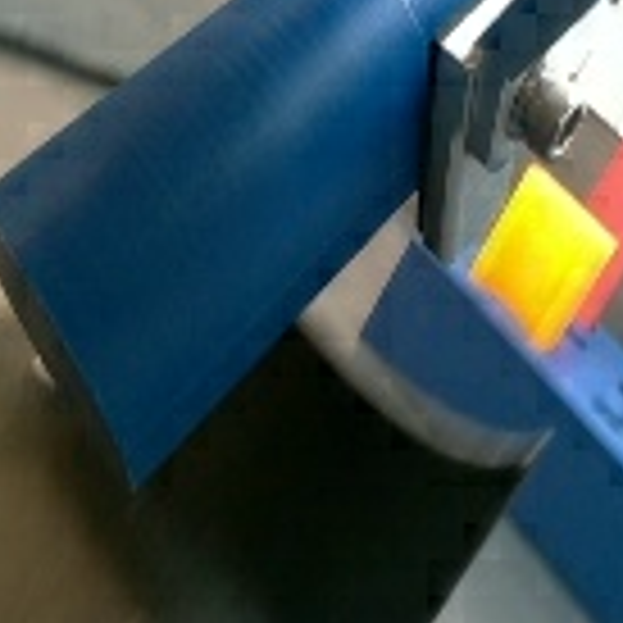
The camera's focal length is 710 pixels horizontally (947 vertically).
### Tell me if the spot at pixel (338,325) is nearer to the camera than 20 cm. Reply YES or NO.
NO

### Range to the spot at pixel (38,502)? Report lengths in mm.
157 mm

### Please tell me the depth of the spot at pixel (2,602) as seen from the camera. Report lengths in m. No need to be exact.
0.14 m

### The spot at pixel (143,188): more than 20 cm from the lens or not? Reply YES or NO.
NO

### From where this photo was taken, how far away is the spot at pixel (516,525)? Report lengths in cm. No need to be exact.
32 cm

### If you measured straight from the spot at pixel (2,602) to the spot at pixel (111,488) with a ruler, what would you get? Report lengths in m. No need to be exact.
0.04 m

